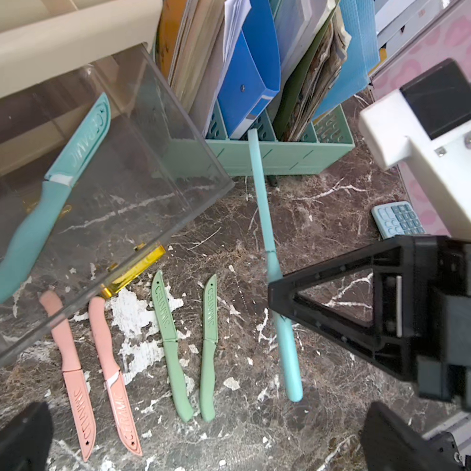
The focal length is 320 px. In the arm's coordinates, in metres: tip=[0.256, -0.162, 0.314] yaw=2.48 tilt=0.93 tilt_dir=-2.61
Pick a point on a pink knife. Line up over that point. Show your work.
Pink knife: at (76, 386)
Going straight down, the gripper lands at: (85, 384)
Gap right in the image ~ -0.010 m
Gap up in the image ~ -0.002 m
Image right, in the arm's axes = (cos(yaw), sin(yaw)) = (cos(2.48), sin(2.48)) = (-0.789, 0.614)
Image up, in the arm's axes = (-sin(yaw), cos(yaw)) = (-0.614, -0.789)
Move = gap right * image right + gap up * image up = -0.010 * (-0.789, 0.614) + (-0.002) * (-0.614, -0.789) = (0.009, -0.005) m
Target = tip + move = (0.256, -0.162) + (0.009, -0.005) = (0.265, -0.167) m
Length of the move = sqrt(0.009**2 + (-0.005)**2) = 0.010 m
Already lined up (within 0.02 m)? 0.010 < 0.02, so yes
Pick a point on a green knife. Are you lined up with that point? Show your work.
Green knife: at (161, 302)
Going straight down, the gripper lands at: (85, 384)
Gap right in the image ~ 0.079 m
Gap up in the image ~ 0.088 m
Image right, in the arm's axes = (cos(yaw), sin(yaw)) = (cos(2.48), sin(2.48)) = (-0.789, 0.614)
Image up, in the arm's axes = (-sin(yaw), cos(yaw)) = (-0.614, -0.789)
Move = gap right * image right + gap up * image up = 0.079 * (-0.789, 0.614) + 0.088 * (-0.614, -0.789) = (-0.116, -0.021) m
Target = tip + move = (0.256, -0.162) + (-0.116, -0.021) = (0.140, -0.183) m
Length of the move = sqrt((-0.116)**2 + (-0.021)**2) = 0.118 m
Lined up (within 0.02 m)? 0.118 >= 0.02, so no
